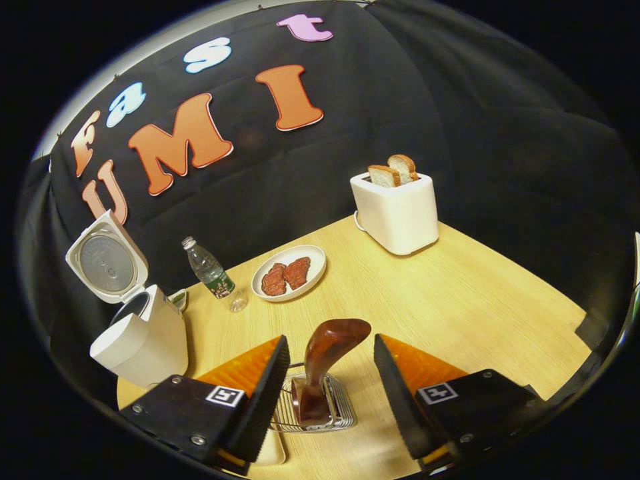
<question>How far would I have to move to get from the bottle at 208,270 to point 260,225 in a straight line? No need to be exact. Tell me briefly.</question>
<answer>Around 354 millimeters.</answer>
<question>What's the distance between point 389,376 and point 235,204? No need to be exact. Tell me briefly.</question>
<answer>About 719 millimeters.</answer>
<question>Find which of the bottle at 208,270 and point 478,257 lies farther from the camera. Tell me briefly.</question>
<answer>I think the bottle at 208,270.</answer>
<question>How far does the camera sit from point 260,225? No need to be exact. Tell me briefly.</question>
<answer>Around 741 millimeters.</answer>
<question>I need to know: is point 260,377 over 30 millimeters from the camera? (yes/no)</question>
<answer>Yes.</answer>
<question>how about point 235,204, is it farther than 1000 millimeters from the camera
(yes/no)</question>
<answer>No.</answer>
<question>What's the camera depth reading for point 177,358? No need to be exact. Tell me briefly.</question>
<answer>Maybe 283 millimeters.</answer>
